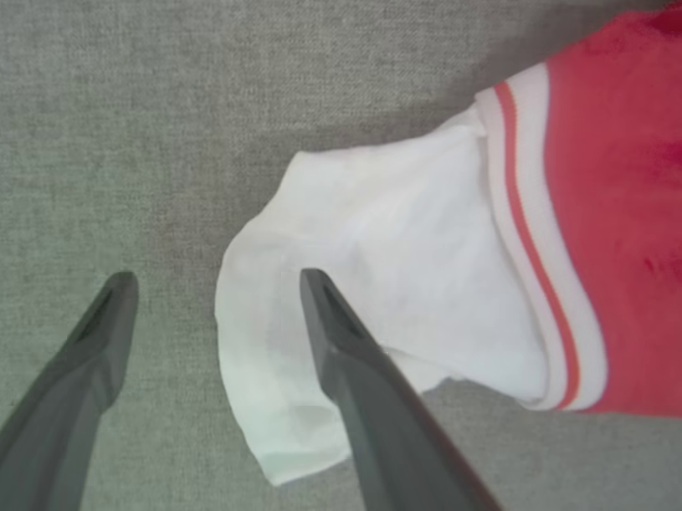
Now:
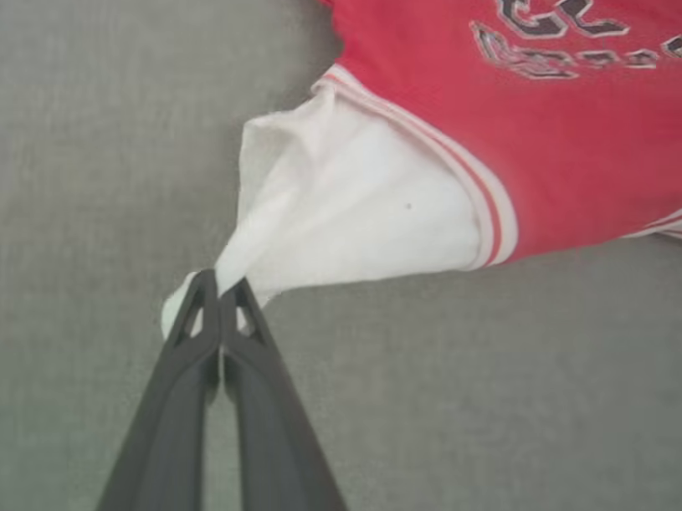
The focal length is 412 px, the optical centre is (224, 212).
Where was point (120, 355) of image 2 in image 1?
[75, 162]
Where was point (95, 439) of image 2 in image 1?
[54, 268]
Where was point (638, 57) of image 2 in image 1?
out of view
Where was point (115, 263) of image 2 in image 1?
[56, 30]
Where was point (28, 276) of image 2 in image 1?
out of view
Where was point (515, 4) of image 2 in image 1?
out of view
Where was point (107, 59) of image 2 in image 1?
out of view
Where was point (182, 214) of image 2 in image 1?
out of view
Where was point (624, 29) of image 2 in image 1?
out of view
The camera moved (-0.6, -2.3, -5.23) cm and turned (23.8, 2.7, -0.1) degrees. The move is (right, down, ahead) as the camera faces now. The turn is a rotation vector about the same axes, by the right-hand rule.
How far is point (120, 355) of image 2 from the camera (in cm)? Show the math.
Match in image 1: (75, 162)
Lens distortion: small
With the camera's turn undone = (75, 162) rotated by (-23.8, -2.7, 0.1) degrees = (46, 337)
Disparity in x = 46 - 120 = -74 px
Pixels from centre = 46 - 224 = -178 px
Depth = (focal length * move right - pixels from centre * move ahead) / disparity = (412 * (-0.6) - (-178) * (-5.23)) / (-74) = (-247.2 - 930.94) / (-74) = -1178.14 / (-74) = 15.9 cm
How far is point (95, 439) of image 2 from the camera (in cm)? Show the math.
Match in image 1: (54, 268)
Lens distortion: small
With the camera's turn undone = (54, 268) rotated by (-23.8, -2.7, 0.1) degrees = (0, 468)
Disparity in x = 0 - 95 = -95 px
Pixels from centre = 0 - 224 = -224 px
Depth = (focal length * move right - pixels from centre * move ahead) / disparity = (412 * (-0.6) - (-224) * (-5.23)) / (-95) = (-247.2 - 1171.52) / (-95) = -1418.72 / (-95) = 14.9 cm
